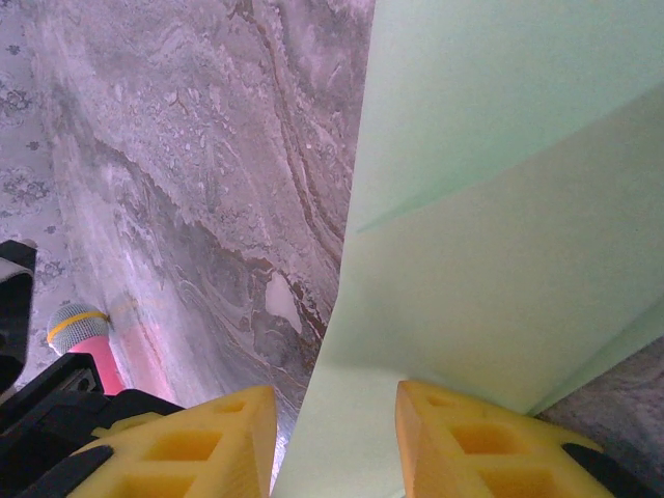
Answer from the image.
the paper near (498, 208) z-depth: 71 millimetres.
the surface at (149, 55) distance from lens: 185 millimetres.
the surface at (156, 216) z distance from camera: 222 millimetres.
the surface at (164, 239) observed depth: 218 millimetres.
